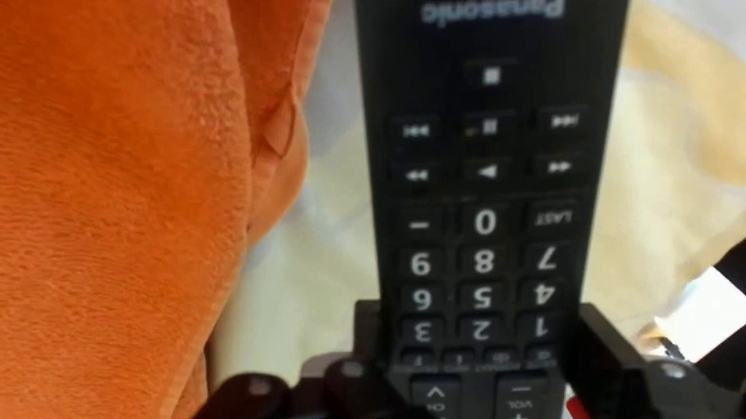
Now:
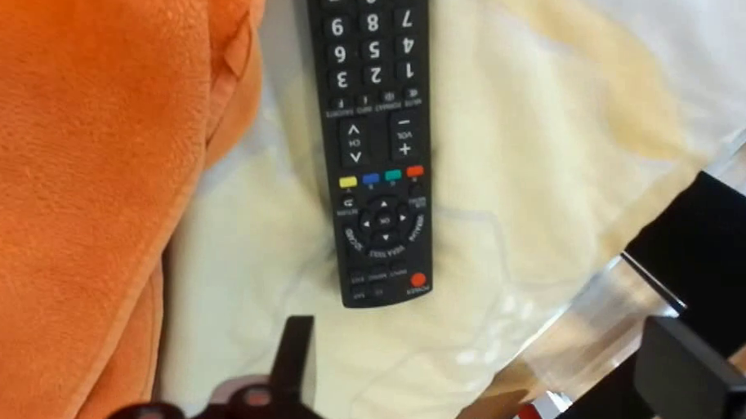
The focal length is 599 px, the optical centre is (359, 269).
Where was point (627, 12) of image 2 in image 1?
[730, 32]
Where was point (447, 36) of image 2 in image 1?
hidden
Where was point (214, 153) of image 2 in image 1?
[256, 234]
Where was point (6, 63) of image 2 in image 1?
[17, 180]
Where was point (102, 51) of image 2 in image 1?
[126, 154]
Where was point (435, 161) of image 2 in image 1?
hidden
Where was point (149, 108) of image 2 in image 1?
[183, 207]
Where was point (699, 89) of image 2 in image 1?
out of view
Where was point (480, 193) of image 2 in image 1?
hidden
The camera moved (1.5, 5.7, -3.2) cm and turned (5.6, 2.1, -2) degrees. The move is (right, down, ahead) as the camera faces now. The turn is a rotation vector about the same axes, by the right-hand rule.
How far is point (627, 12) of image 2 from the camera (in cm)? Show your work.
Same point in image 1: (730, 32)
Lens distortion: small
Corrected for the turn = (730, 32) rotated by (-5.6, -2.1, 2) degrees = (696, 113)
Disparity in y = 113 - 12 = 101 px
Pixels from centre = 113 - 269 = -156 px
Depth = (focal length × move down - pixels from centre × move ahead) / disparity = (599 × 5.7 - (-156) × (-3.2)) / 101 = (3414.3 - 499.2) / 101 = 2915.1 / 101 = 28.9 cm
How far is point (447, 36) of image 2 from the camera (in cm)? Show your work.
Same point in image 1: hidden, so can't triangulate
Depth by eye ≈ 27.0 cm
